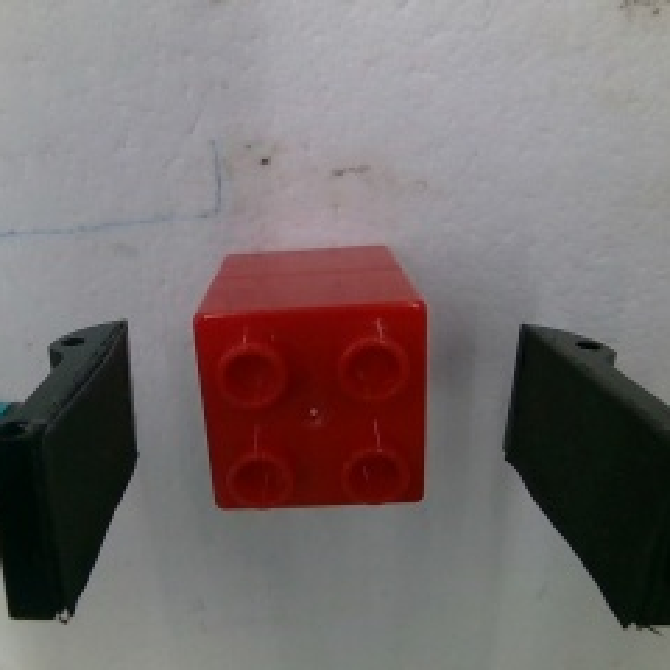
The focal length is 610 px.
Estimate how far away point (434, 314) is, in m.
0.120
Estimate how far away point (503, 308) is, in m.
0.119
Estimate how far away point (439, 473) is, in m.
0.132
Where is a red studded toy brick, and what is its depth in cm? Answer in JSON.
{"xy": [308, 322], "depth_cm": 8.0}
